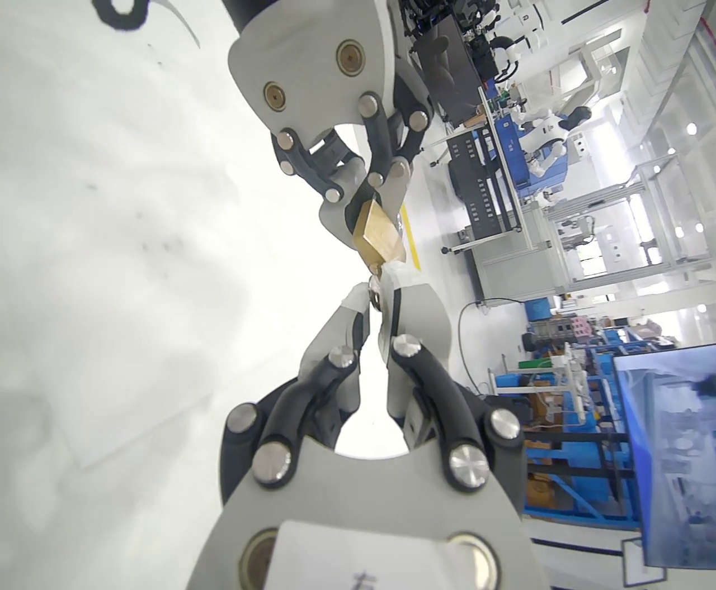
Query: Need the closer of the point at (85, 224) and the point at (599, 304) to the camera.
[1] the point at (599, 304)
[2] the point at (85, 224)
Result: 2
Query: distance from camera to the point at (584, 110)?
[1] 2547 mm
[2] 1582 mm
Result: 1
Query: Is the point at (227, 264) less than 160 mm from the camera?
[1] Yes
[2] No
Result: 2
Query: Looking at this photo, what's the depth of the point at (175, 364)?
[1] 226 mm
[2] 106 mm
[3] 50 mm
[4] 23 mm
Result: 1
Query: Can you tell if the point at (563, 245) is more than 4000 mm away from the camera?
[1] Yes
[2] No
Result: 2
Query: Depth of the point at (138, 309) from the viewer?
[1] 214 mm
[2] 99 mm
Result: 1
